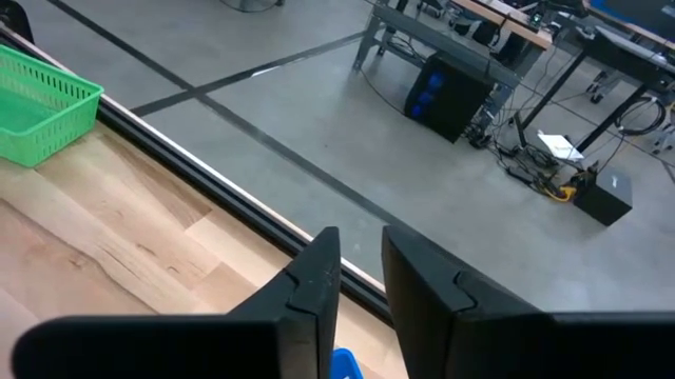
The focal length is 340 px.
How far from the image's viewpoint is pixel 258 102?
2.13 m

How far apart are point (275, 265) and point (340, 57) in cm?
290.1

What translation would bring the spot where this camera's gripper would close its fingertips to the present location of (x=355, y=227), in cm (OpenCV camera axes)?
(8.7, 18.3, 155.0)

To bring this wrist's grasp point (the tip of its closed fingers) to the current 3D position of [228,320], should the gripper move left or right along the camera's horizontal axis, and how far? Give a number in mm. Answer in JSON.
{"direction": "left", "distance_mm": 22}

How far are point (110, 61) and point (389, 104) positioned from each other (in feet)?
6.13

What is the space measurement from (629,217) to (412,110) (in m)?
1.89

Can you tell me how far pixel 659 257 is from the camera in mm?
2366

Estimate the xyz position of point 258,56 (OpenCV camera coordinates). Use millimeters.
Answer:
(-570, -965, 2545)

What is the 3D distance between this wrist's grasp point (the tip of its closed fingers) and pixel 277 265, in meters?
0.28

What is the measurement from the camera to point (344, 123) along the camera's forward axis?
228.1 cm

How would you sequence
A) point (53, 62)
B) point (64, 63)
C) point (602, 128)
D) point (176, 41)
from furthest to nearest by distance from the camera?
point (602, 128) → point (176, 41) → point (64, 63) → point (53, 62)

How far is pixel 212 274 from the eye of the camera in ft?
1.12

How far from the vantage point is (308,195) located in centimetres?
170.6

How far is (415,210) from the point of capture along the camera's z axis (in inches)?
74.98

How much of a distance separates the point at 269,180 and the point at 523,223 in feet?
5.25

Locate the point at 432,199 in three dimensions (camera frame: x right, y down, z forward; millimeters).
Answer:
(572, 79, 2023)

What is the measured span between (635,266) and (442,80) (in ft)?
5.74

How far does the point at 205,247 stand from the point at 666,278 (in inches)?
117.65

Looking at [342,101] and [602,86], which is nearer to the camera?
[342,101]

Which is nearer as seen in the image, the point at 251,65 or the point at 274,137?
the point at 274,137

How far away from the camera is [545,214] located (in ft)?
7.61

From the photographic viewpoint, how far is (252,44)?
264.3 cm

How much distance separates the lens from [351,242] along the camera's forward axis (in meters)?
1.59

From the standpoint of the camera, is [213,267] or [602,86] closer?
[213,267]

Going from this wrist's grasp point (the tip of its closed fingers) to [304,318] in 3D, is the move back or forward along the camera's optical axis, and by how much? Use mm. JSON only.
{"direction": "back", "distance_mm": 54}

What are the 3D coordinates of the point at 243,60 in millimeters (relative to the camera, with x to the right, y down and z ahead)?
(-657, -892, 2431)

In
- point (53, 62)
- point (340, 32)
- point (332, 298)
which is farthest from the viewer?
point (340, 32)
